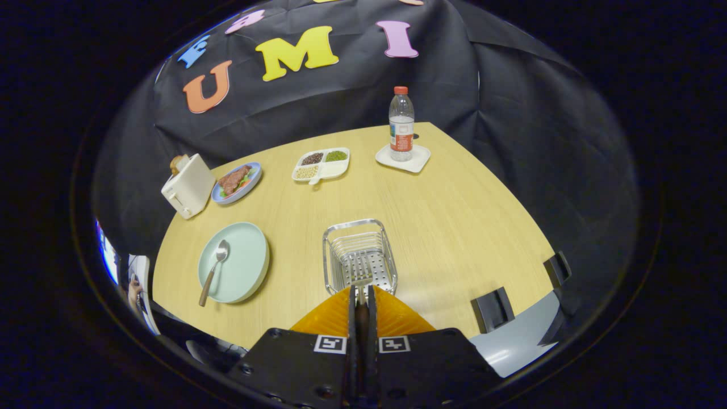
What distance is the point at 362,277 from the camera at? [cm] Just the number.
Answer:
25
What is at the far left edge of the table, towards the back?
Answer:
It is a white toaster with what looks like bread sticking out of it.
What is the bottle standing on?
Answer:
A small white plate
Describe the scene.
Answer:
A light wooden table holds several kitchen items, including a toaster, dishes, a wire basket and a plastic bottle. Behind it hangs a dark cloth with colourful letters on it. Part of a black and orange gripper shows at the bottom.
